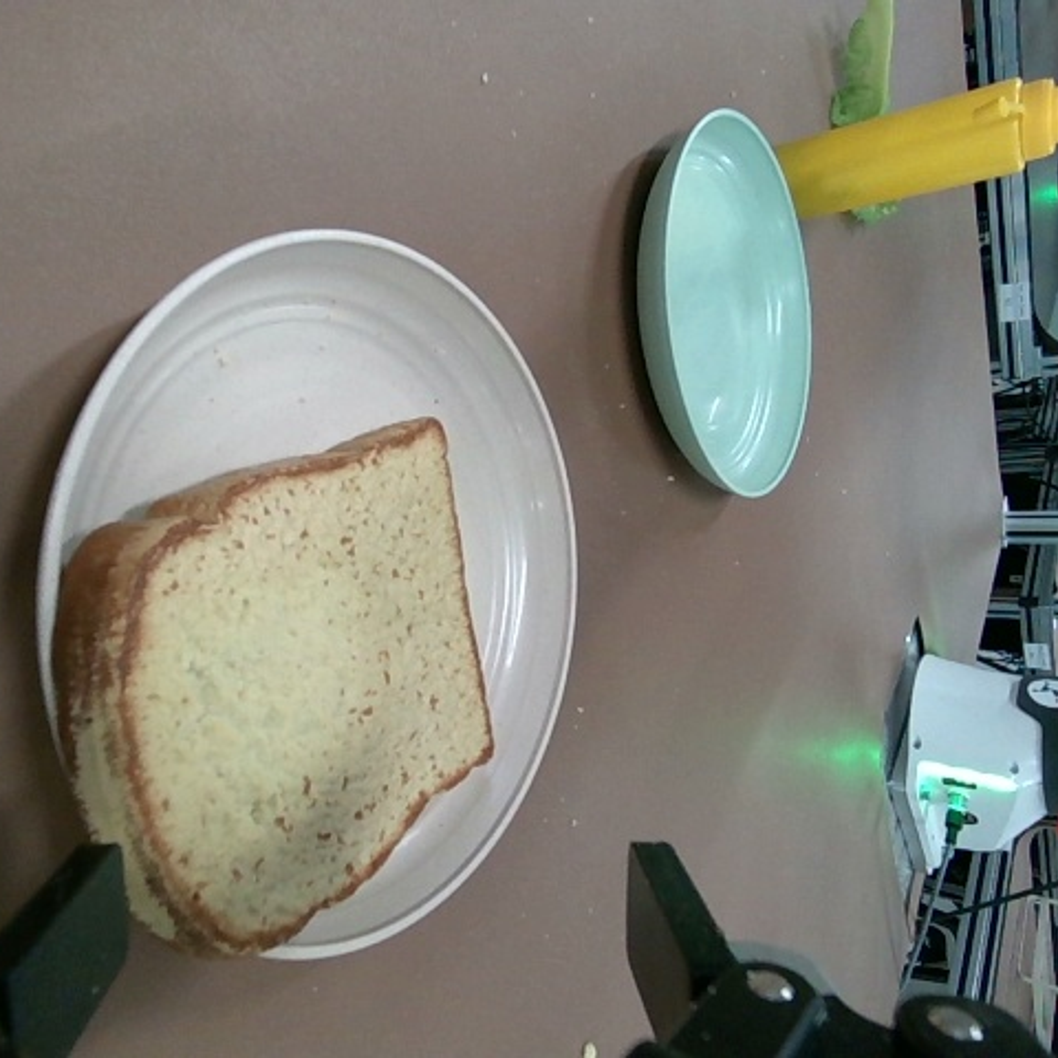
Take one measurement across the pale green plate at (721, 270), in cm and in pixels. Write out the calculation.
Real span ≈ 19.3 cm
Edge pixels: (724, 111), (724, 488)
Span in pixels = 488 - 111 = 377 px
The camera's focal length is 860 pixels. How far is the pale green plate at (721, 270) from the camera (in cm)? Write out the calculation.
Distance = focal length · real span / span in pixels = 860 · 19.3 / 377 = 44.0 cm
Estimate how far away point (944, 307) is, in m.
0.94
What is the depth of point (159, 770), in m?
0.17
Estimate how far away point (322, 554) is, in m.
0.21
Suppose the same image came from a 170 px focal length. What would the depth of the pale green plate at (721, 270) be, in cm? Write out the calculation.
Distance = focal length · real span / span in pixels = 170 · 19.3 / 377 = 8.7 cm
